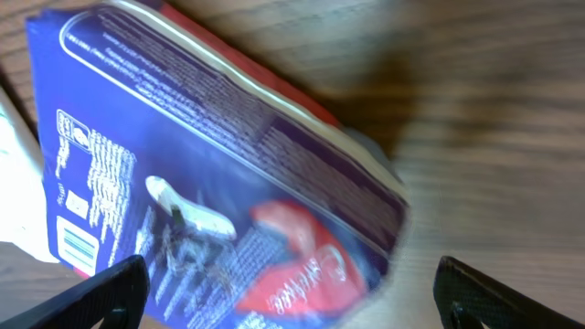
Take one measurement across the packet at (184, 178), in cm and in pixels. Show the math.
True span ~ 13.0 cm
Opposite edges: (33, 80), (365, 297)
Span in pixels = sqrt((365 - 33)**2 + (297 - 80)**2) = 397 px
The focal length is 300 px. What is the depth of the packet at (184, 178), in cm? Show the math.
Distance = focal length * true span / span in pixels = 300 * 13.0 / 397 = 9.8 cm
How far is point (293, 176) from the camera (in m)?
0.091
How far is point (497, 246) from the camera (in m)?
0.131
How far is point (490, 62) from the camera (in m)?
0.097
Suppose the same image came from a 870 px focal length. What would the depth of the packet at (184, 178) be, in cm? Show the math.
Distance = focal length * true span / span in pixels = 870 * 13.0 / 397 = 28.5 cm
